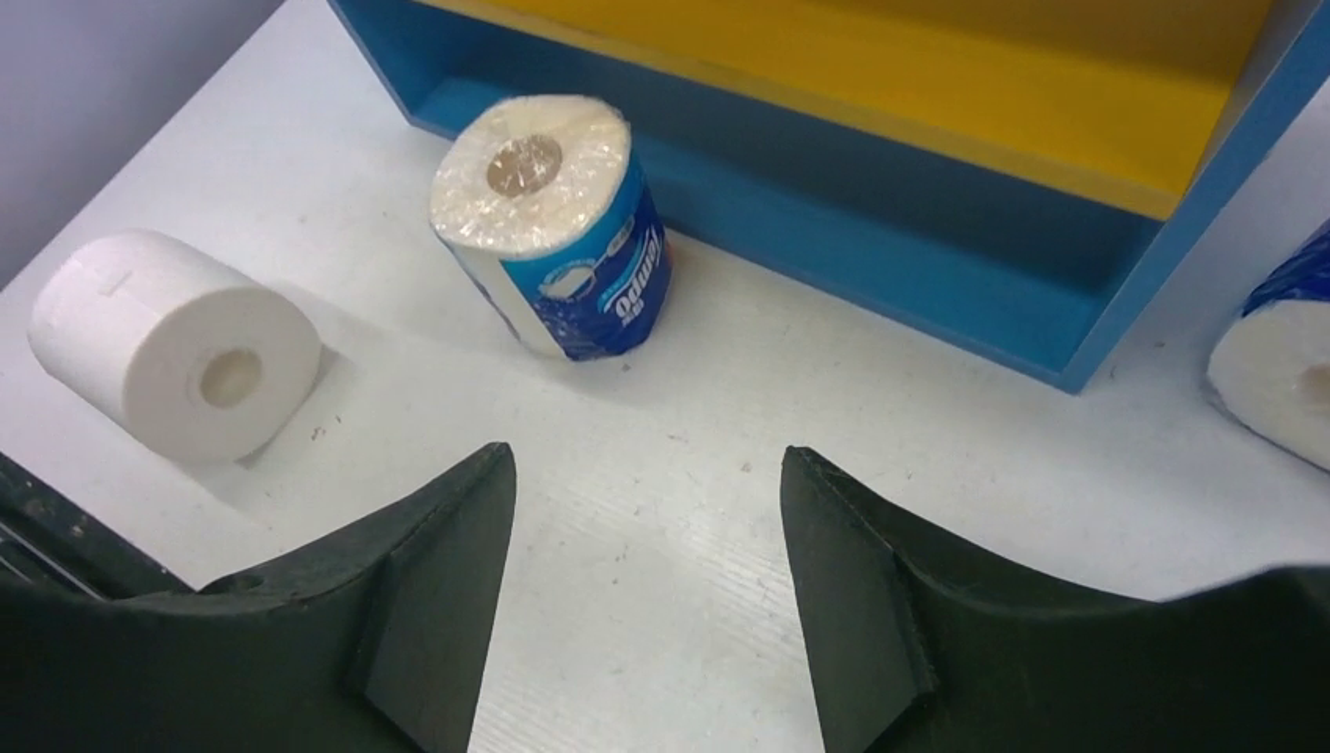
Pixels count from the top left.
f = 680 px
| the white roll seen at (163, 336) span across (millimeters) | 99 |
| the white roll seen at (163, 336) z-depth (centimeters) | 34.6 |
